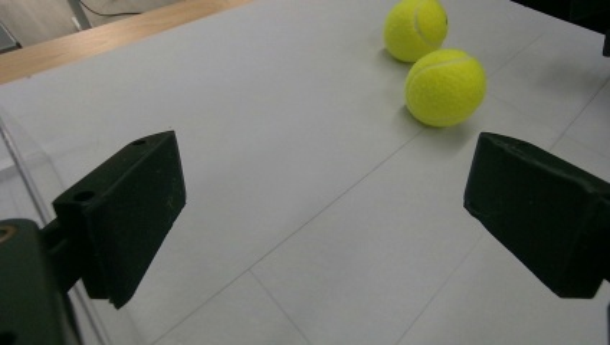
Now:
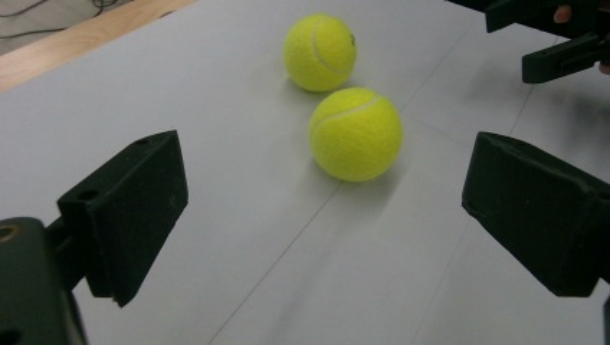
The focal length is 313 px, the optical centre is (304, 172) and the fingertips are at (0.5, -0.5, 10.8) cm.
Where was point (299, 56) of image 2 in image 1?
[401, 27]
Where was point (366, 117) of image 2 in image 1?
[461, 67]
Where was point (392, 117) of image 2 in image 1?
[480, 72]
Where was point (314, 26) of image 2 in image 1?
[417, 3]
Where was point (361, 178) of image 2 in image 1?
[445, 123]
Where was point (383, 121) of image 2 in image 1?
[473, 73]
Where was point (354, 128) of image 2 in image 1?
[450, 75]
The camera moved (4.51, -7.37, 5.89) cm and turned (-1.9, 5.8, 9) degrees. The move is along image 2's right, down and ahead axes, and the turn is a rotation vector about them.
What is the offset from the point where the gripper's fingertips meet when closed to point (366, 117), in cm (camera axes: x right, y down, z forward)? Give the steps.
In image 1: (461, 67)
Lens distortion: small
Without the rotation = (461, 67) rotated by (1.9, -5.8, -9) degrees = (407, 40)
Parallax in y = 40 − 117 = -77 px
Pixels from centre = 40 − 172 = -132 px
Depth = (focal length × move down − pixels from centre × move ahead) / parallax = (313 × (-7.37) − (-132) × 5.89) / (-77) = (-2306.81 − (-777.48)) / (-77) = -1529.33 / (-77) = 19.9 cm
Right of the camera = (x − centre x) × depth / focal length = (366 − 304) × 19.9 / 313 = 3.9 cm
Down from the camera = (y − centre y) × depth / focal length = (117 − 172) × 19.9 / 313 = -3.5 cm
Offset = (right, down, depth) − fingertips = (3.9, -3.5, 19.9) − (0.5, -0.5, 10.8) = (3.4, -3.0, 9.1) cm
Would the fingertips close on that exact spot? no
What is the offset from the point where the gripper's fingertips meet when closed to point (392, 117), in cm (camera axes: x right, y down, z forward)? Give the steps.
In image 1: (480, 72)
Lens distortion: small
Without the rotation = (480, 72) rotated by (1.9, -5.8, -9) degrees = (425, 42)
Parallax in y = 42 − 117 = -75 px
Pixels from centre = 42 − 172 = -130 px
Depth = (focal length × move down − pixels from centre × move ahead) / parallax = (313 × (-7.37) − (-130) × 5.89) / (-75) = (-2306.81 − (-765.7)) / (-75) = -1541.11 / (-75) = 20.5 cm
Right of the camera = (x − centre x) × depth / focal length = (392 − 304) × 20.5 / 313 = 5.8 cm
Down from the camera = (y − centre y) × depth / focal length = (117 − 172) × 20.5 / 313 = -3.6 cm
Offset = (right, down, depth) − fingertips = (5.8, -3.6, 20.5) − (0.5, -0.5, 10.8) = (5.3, -3.1, 9.7) cm
Would the fingertips close on that exact spot? no
